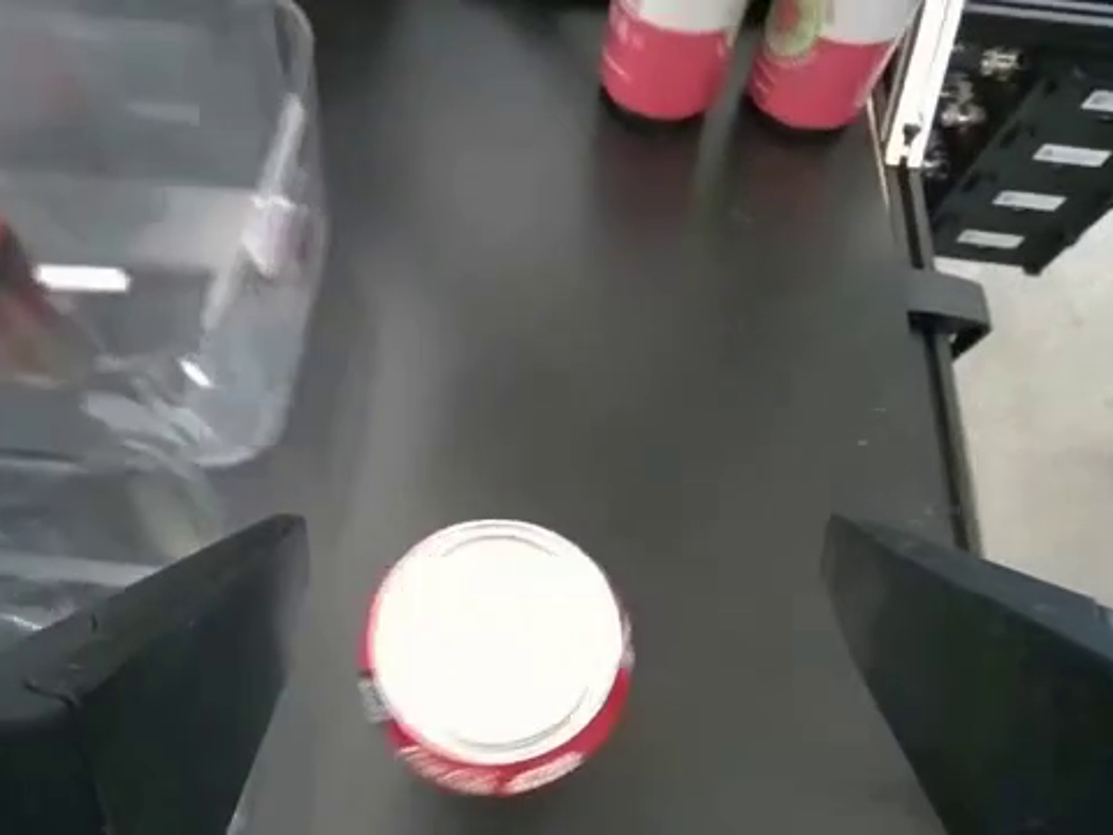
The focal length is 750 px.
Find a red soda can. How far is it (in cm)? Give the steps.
Position in the image: (668, 38)
Opposite edges: (604, 60), (726, 60)
Span in pixels = 726 - 604 = 122 px
Real span ≈ 6.3 cm
Distance = focal length * real span / span in pixels = 750 * 6.3 / 122 = 38.7 cm
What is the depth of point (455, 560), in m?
0.176
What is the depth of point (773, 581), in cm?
30.0
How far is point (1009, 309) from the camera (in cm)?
137.7
